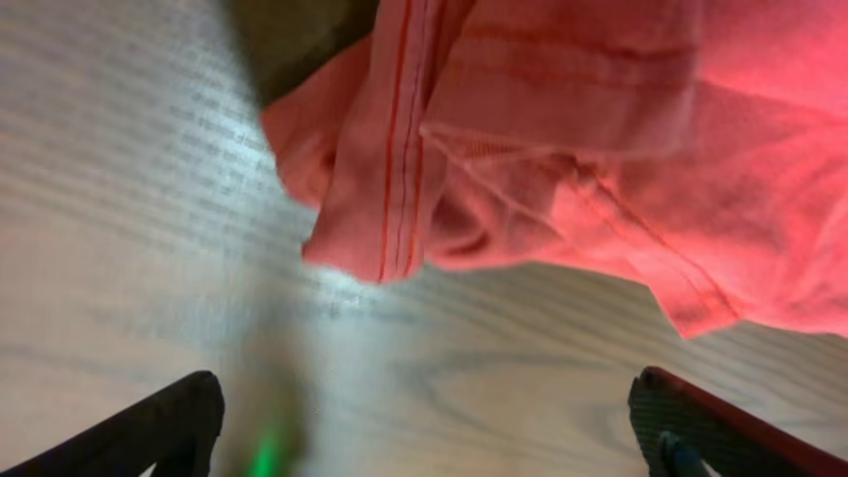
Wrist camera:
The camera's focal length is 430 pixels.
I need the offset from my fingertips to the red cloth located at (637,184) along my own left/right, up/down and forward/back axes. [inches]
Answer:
2.3 inches to the right, 1.3 inches up and 1.6 inches forward from the fingertips.
